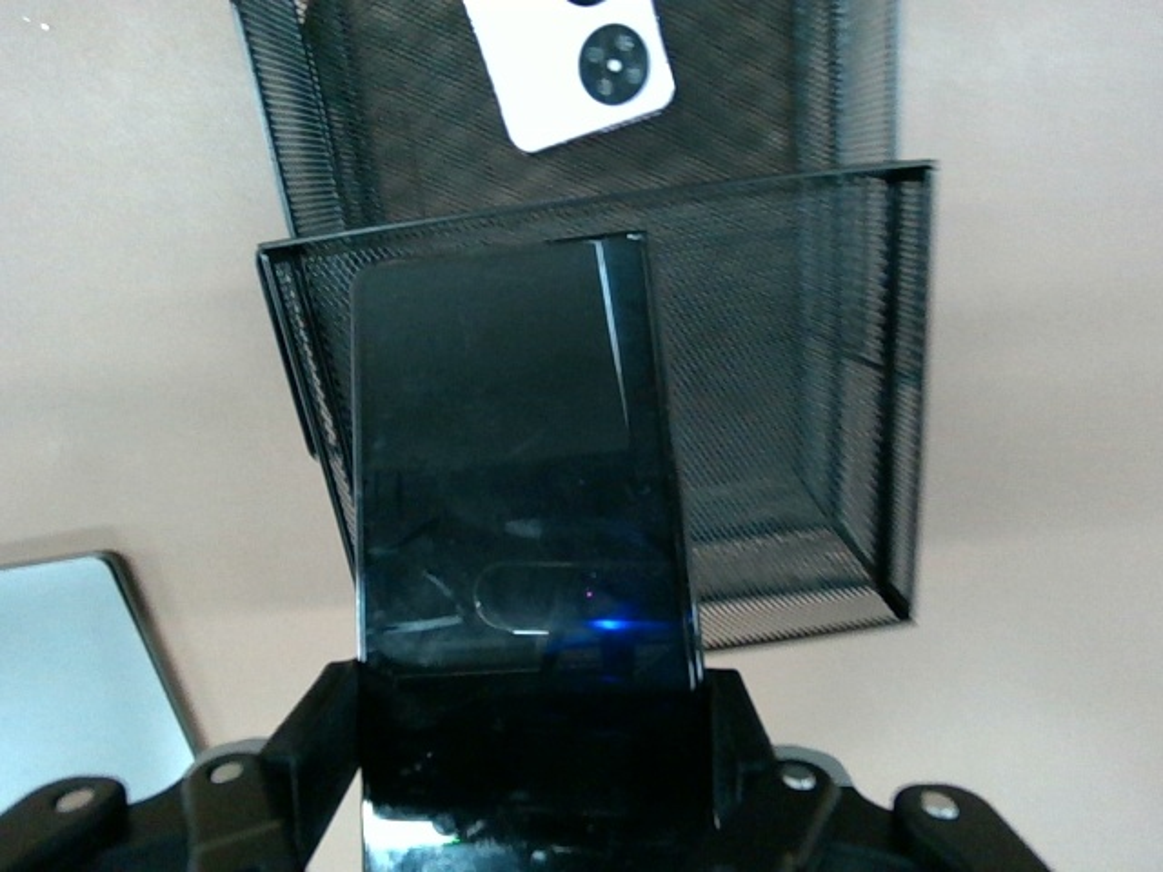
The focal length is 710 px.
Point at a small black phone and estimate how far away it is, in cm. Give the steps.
Position in the image: (522, 549)
Edges: (491, 248), (533, 676)
Size in the image = √((533 - 491)² + (676 - 248)²) = 430 px
Real size ≈ 9.5 cm
Distance = focal length × real size / size in the image = 710 × 9.5 / 430 = 15.7 cm
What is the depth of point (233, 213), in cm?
39.2
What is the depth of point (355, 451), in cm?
15.8
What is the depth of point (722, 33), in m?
0.371
